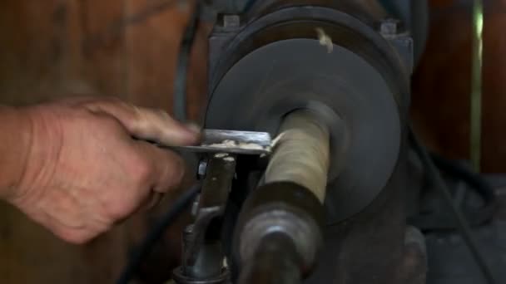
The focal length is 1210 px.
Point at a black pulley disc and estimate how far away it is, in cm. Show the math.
Pixel: (312, 87)
Opposite edges: (240, 59), (395, 162)
Span in pixels = √((395 - 240)² + (162 - 59)²) = 186 px
Physical span ≈ 19.0 cm
Depth = focal length · physical span / span in pixels = 1210 · 19.0 / 186 = 123.6 cm
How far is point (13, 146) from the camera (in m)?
1.241
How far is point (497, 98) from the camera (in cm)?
184.7
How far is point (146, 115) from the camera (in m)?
1.276
